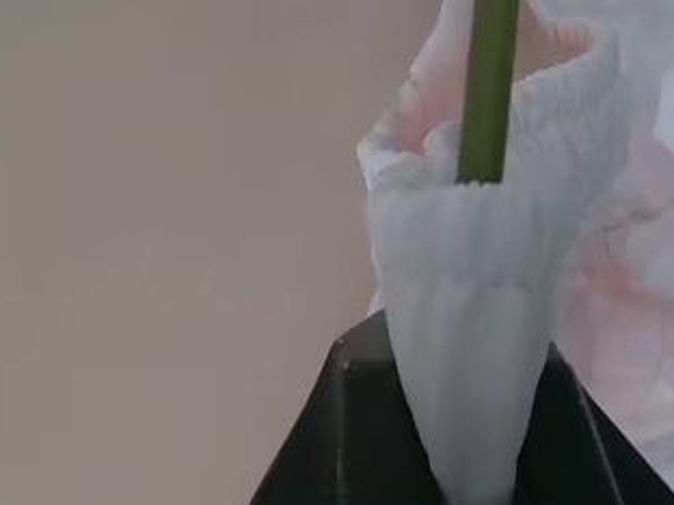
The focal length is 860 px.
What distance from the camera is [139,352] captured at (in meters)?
0.27

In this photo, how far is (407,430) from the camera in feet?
0.20

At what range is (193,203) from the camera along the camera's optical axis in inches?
10.84

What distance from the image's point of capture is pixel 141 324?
0.27 metres

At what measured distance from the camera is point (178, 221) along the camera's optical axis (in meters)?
0.28

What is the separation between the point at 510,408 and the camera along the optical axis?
0.205 ft

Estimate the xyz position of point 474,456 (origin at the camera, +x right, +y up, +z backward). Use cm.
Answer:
(1.0, -1.5, -6.2)

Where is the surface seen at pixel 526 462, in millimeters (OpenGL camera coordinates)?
(14, -15, -61)

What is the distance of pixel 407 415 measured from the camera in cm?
6.4

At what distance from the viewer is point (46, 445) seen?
0.27 m

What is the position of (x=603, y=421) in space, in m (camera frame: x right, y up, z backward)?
(0.020, -0.013, -0.064)

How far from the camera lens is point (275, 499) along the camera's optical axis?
0.196ft
